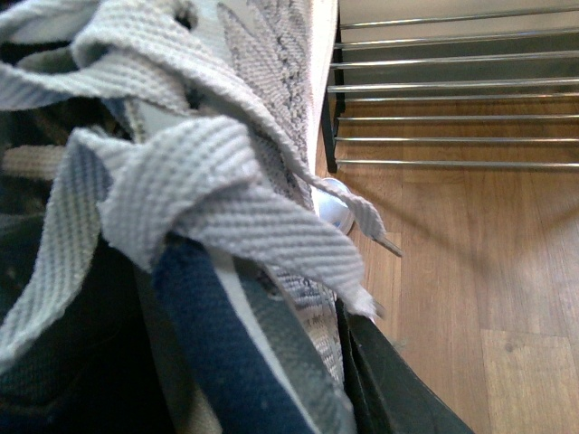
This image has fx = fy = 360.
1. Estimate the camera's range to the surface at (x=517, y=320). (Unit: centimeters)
52.5
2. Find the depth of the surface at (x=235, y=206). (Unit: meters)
0.063
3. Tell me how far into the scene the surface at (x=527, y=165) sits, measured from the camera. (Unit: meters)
0.639
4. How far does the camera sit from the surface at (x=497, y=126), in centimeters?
68.5
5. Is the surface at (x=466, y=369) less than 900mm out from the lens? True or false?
true
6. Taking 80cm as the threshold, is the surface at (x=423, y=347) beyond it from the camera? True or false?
false
